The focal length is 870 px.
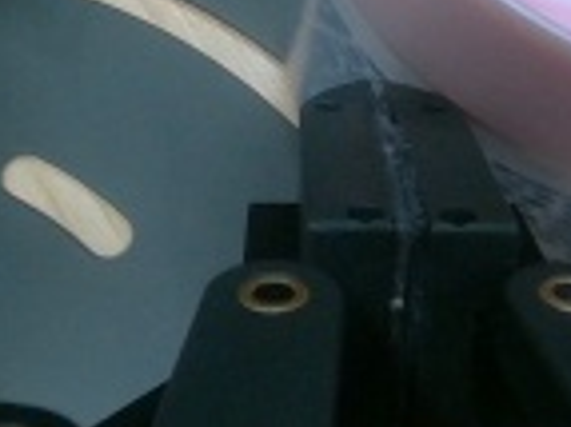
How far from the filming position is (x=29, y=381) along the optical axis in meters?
0.132

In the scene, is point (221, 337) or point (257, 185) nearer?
point (221, 337)

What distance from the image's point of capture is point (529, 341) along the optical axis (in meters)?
0.069

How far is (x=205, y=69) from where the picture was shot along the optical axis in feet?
0.502

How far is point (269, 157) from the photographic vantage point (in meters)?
0.148

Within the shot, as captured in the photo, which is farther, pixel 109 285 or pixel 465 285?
pixel 109 285

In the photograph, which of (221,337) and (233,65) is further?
(233,65)

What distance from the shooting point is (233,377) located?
0.211 ft

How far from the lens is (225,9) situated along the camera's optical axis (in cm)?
15.8

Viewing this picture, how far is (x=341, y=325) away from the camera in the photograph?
7.0 centimetres

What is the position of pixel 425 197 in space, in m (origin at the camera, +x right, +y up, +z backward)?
(0.013, 0.002, -0.080)

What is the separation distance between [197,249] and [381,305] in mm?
65

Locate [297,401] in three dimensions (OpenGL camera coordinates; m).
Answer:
(0.001, -0.013, -0.062)

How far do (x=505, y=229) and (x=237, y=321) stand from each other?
0.081ft

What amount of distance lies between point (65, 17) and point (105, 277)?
0.163ft

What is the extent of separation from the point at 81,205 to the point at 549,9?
93mm

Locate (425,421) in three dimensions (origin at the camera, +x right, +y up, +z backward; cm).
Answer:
(1.3, -2.0, -8.5)

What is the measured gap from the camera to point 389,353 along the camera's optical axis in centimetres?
8.3

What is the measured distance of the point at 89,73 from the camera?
0.151m

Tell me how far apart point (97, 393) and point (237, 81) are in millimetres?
57

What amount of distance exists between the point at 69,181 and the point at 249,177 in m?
0.030
